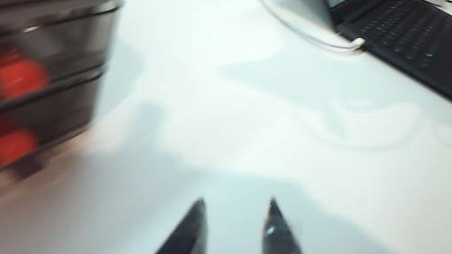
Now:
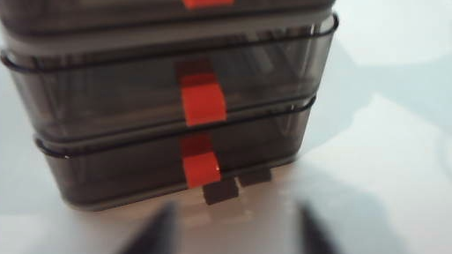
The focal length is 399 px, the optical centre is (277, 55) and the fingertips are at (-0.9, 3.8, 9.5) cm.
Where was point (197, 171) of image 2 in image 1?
[10, 150]
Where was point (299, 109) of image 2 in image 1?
[92, 79]
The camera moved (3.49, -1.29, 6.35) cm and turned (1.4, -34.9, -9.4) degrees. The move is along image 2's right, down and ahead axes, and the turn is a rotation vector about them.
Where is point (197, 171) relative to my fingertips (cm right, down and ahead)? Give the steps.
Match in image 1: (10, 150)
Lens distortion: small
Without the rotation = (10, 150) rotated by (-1.4, 34.9, 9.4) degrees = (273, 124)
Parallax in x = 273 - 197 = 76 px
Pixels from centre = 273 - 277 = -4 px
Depth = (focal length * move right - pixels from centre * move ahead) / parallax = (399 * 3.49 - (-4) * 6.35) / 76 = (1392.51 - (-25.4)) / 76 = 1417.91 / 76 = 18.7 cm
Right of the camera = (x - centre x) * depth / focal length = (197 - 277) * 18.7 / 399 = -3.7 cm
Down from the camera = (y - centre y) * depth / focal length = (171 - 55) * 18.7 / 399 = 5.4 cm
From the fingertips = (right, down, depth) - fingertips = (-3.7, 5.4, 18.7) - (-0.9, 3.8, 9.5) = (-2.8, 1.6, 9.2) cm
If I closed now, would that point be between the fingertips? no
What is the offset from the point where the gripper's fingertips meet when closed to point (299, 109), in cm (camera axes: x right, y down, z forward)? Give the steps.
Match in image 1: (92, 79)
Lens distortion: small
Without the rotation = (92, 79) rotated by (-1.4, 34.9, 9.4) degrees = (344, 78)
Parallax in x = 344 - 299 = 45 px
Pixels from centre = 344 - 277 = 67 px
Depth = (focal length * move right - pixels from centre * move ahead) / parallax = (399 * 3.49 - 67 * 6.35) / 45 = (1392.51 - 425.45) / 45 = 967.06 / 45 = 21.5 cm
Right of the camera = (x - centre x) * depth / focal length = (299 - 277) * 21.5 / 399 = 1.2 cm
Down from the camera = (y - centre y) * depth / focal length = (109 - 55) * 21.5 / 399 = 2.9 cm
From the fingertips = (right, down, depth) - fingertips = (1.2, 2.9, 21.5) - (-0.9, 3.8, 9.5) = (2.1, -0.9, 12.0) cm
If I closed now, would that point be between the fingertips? no
